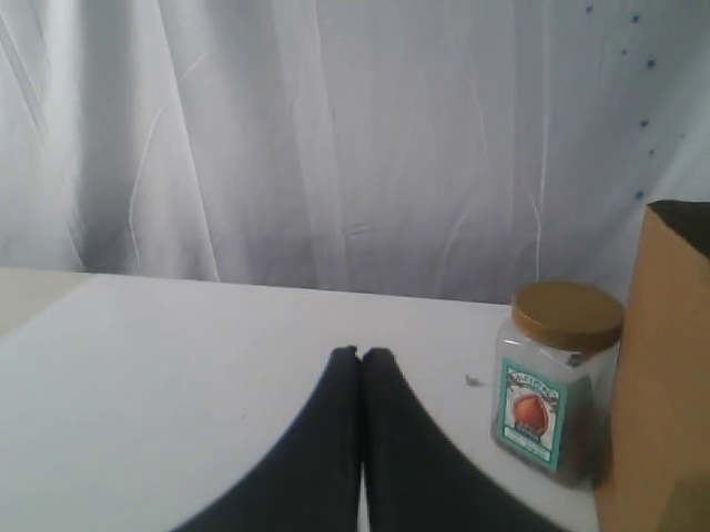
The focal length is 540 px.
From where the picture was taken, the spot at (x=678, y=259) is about 32.7 cm away.
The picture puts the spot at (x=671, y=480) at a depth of 32.2 cm.
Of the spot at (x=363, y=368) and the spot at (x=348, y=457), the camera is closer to the spot at (x=348, y=457).
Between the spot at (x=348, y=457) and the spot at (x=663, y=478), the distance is 33.5 cm.
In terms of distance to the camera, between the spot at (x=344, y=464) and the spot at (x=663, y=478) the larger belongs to the spot at (x=663, y=478).
